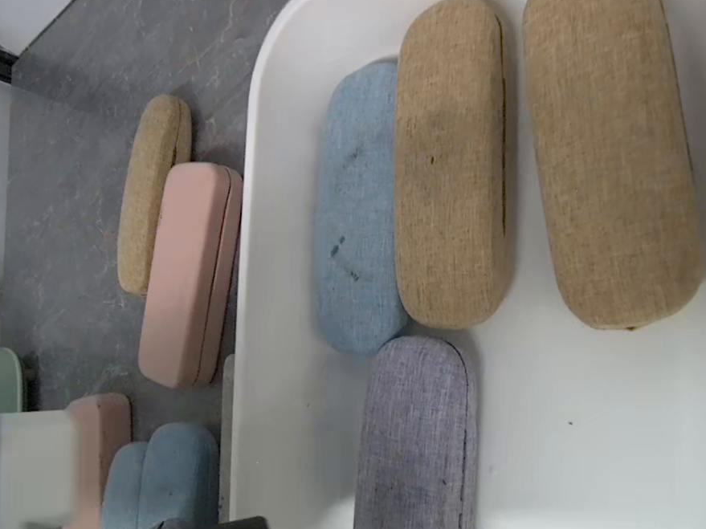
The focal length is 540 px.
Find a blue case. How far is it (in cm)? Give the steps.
Pixel: (357, 303)
Edges: (350, 74), (363, 354)
Span in the image = sqrt((363 - 350)^2 + (354 - 74)^2) = 280 px
True span: about 15.4 cm
Distance from the camera = focal length * true span / span in the image = 540 * 15.4 / 280 = 29.7 cm
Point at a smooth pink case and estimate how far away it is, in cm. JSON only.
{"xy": [181, 323], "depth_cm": 40.4}
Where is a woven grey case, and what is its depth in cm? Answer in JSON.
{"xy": [416, 480], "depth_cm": 26.1}
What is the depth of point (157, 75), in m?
0.51
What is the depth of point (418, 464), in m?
0.26
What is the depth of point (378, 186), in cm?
30.1
